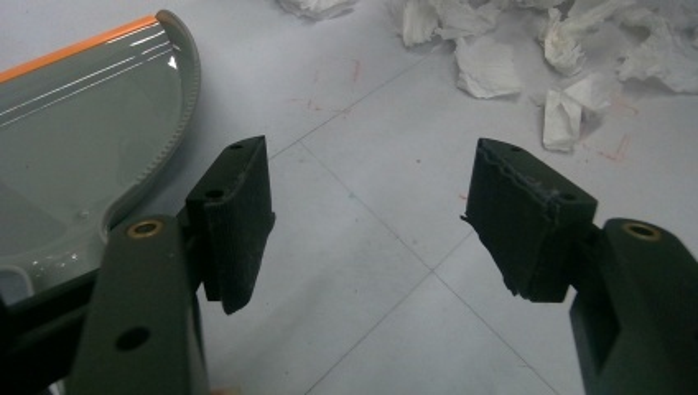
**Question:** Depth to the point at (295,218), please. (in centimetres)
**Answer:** The point at (295,218) sits about 16.5 cm away.

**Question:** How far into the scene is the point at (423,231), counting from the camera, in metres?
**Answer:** Its depth is about 0.163 m.

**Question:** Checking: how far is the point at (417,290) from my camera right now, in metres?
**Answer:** Close to 0.149 m.

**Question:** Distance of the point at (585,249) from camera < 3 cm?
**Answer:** No.

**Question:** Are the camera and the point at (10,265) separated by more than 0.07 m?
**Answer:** Yes.

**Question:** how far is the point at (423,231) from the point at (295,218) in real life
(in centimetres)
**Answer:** Looks like 5.9 cm.

